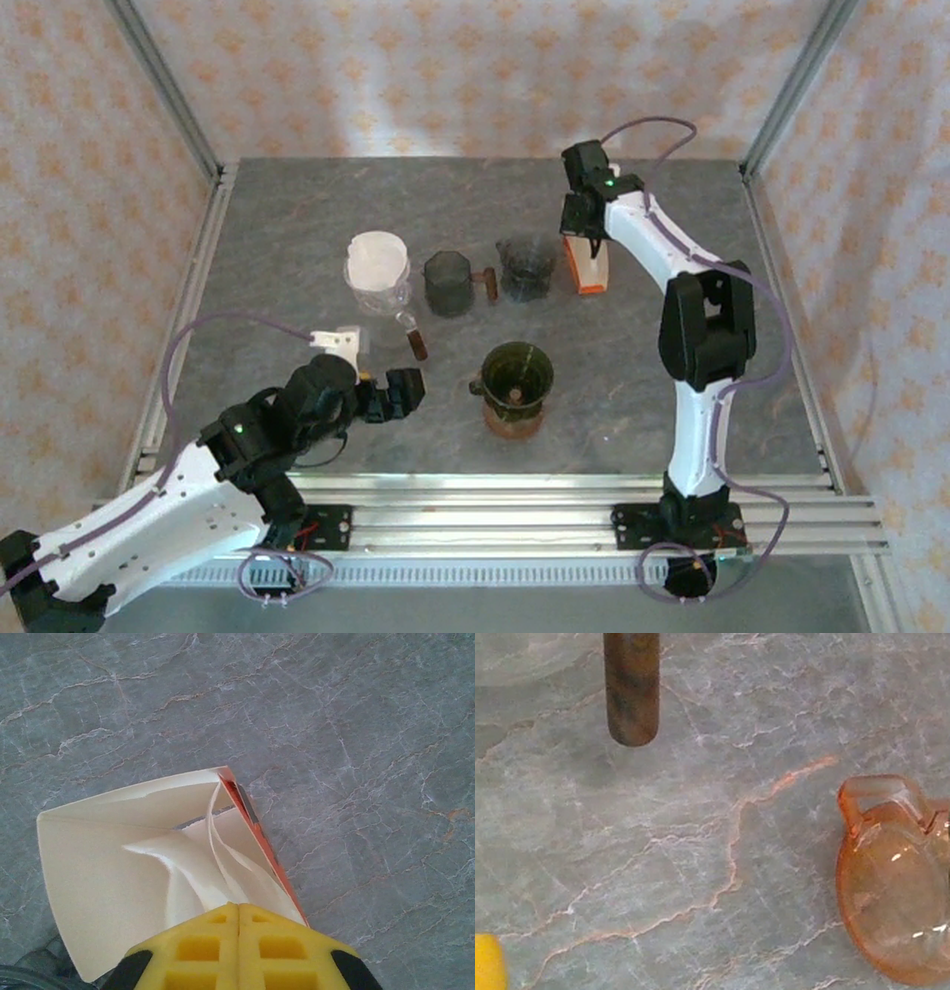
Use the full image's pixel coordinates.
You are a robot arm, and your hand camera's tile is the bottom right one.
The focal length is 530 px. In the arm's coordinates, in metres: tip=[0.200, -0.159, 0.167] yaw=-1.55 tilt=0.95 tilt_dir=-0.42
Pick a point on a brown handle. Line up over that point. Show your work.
Brown handle: pixel (631, 682)
Where the gripper would land: (574, 969)
Error right in the image: about -0.004 m
Error up in the image: about 0.102 m
Image right, in the arm's axes = (cos(yaw), sin(yaw)) = (cos(-1.55), sin(-1.55)) = (0.021, -1.000)
Image up, in the arm's axes = (-sin(yaw), cos(yaw)) = (1.000, 0.021)
Move = error right * image right + error up * image up = -0.004 * (0.021, -1.000) + 0.102 * (1.000, 0.021) = (0.102, 0.006) m
New position = tip + move = (0.200, -0.159) + (0.102, 0.006) = (0.302, -0.153) m
Length of the move = sqrt(0.102^2 + 0.006^2) = 0.102 m
Lined up already (within 0.02 m)? 0.102 >= 0.02, so no
